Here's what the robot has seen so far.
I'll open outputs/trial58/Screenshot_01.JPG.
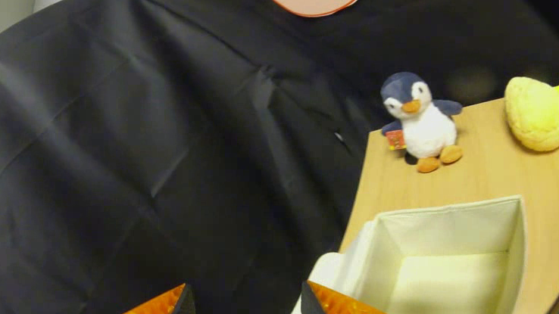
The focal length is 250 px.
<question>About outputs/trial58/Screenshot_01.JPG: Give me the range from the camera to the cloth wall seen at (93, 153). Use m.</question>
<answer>0.510 meters</answer>
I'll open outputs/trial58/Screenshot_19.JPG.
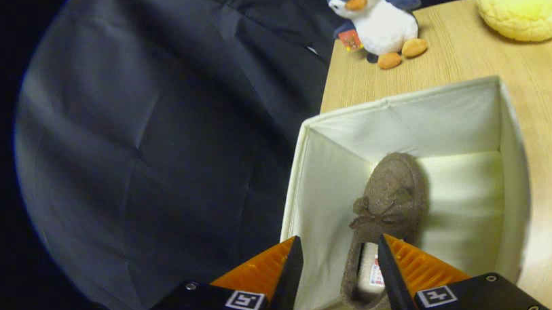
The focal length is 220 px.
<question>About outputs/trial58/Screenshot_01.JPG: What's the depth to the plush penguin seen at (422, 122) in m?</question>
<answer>0.446 meters</answer>
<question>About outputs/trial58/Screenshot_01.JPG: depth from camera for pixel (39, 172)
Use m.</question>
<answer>0.397 meters</answer>
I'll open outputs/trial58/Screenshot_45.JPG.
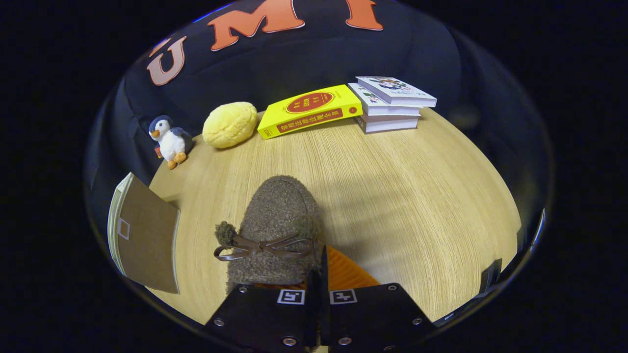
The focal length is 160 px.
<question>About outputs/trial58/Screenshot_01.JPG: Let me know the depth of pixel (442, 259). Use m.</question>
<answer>0.302 meters</answer>
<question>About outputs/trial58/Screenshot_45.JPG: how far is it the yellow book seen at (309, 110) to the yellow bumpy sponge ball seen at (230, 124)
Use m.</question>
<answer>0.200 meters</answer>
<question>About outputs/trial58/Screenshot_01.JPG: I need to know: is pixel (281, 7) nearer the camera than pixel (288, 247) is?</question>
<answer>yep</answer>
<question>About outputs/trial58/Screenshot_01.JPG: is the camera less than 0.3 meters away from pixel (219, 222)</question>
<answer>nope</answer>
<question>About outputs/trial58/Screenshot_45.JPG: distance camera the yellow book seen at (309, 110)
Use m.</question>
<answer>0.344 meters</answer>
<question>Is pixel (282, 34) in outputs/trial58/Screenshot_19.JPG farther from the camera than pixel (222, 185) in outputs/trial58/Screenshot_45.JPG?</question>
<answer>yep</answer>
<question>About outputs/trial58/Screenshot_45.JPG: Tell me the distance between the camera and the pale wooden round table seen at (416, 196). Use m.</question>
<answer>0.235 meters</answer>
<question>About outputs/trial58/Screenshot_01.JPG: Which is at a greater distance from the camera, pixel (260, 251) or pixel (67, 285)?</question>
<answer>pixel (260, 251)</answer>
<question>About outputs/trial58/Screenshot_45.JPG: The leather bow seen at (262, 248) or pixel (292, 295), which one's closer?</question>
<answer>pixel (292, 295)</answer>
